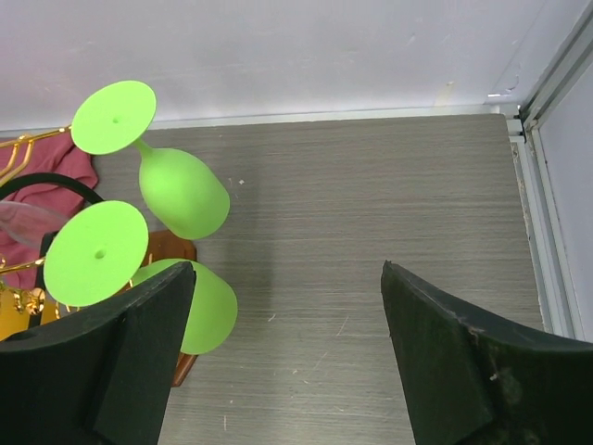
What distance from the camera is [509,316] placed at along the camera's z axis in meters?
0.43

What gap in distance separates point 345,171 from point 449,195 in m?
0.15

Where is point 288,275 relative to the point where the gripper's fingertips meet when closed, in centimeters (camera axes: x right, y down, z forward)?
(-0.2, 4.9, 34.4)

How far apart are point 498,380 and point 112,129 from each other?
304 mm

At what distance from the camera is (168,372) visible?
4.72 inches

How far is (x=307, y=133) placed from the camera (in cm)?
57.1

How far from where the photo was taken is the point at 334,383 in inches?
17.23

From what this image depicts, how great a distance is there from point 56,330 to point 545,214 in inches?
22.43

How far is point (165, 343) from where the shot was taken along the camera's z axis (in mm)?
117

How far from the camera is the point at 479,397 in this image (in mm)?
73

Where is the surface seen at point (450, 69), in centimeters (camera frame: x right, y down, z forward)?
(22.1, -21.8, 50.0)

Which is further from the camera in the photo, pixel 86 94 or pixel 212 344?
pixel 86 94

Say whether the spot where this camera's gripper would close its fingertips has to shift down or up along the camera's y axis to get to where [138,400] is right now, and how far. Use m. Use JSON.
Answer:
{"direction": "down", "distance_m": 0.029}

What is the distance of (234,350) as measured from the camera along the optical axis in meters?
0.47

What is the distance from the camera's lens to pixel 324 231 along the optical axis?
50.9 cm

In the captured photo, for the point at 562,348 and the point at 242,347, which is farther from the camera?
the point at 242,347

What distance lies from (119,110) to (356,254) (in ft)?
1.07

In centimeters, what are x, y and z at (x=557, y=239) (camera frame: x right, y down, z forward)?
(34.9, 1.7, 47.3)

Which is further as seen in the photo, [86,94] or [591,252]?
[86,94]

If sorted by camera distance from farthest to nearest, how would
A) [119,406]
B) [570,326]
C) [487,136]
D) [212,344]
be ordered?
[487,136]
[570,326]
[212,344]
[119,406]

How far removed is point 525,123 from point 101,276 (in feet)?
1.97

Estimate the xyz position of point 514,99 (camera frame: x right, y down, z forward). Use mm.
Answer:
(338, -192, 546)

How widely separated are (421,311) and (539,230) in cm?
47.0

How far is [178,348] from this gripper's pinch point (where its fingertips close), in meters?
0.05

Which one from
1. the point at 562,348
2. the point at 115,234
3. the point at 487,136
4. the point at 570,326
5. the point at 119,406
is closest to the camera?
the point at 562,348

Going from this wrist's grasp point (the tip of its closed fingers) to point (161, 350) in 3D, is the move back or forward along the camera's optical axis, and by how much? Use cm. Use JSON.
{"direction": "back", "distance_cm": 3.6}

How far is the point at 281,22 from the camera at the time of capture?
0.45 meters
